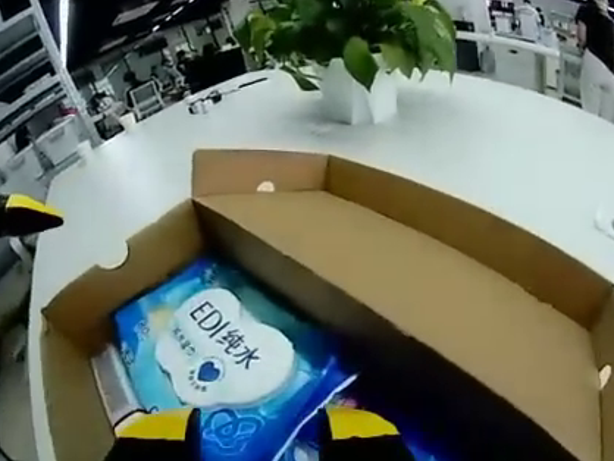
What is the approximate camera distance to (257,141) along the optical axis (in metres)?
0.562

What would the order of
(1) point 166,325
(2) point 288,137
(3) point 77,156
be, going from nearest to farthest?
1. (1) point 166,325
2. (2) point 288,137
3. (3) point 77,156

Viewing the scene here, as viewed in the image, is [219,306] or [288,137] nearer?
[219,306]

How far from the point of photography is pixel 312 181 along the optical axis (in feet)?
1.043

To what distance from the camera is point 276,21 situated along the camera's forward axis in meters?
0.421

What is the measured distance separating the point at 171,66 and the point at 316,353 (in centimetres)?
649.6

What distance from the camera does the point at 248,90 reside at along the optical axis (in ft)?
3.438

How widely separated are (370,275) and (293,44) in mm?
421

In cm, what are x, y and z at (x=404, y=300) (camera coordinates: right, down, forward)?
(4.4, 2.9, 12.9)

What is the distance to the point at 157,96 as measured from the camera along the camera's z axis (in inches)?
166.50

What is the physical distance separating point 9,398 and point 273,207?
1956 mm

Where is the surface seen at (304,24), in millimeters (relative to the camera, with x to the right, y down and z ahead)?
(10, -308, 387)

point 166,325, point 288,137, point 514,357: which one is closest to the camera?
point 514,357

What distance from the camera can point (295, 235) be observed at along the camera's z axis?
18.1 centimetres

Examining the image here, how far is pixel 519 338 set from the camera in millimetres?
118

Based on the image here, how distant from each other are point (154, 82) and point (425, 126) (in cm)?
508.7

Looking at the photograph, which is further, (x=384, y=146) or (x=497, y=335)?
(x=384, y=146)

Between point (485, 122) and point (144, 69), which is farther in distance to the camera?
point (144, 69)

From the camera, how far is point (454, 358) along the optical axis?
9.4 cm

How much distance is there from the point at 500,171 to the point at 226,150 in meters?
0.333

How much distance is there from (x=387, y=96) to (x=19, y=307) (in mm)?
1601

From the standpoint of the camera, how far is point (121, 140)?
3.486 ft

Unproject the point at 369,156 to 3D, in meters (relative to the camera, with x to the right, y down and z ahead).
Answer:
(0.089, -0.105, 0.421)
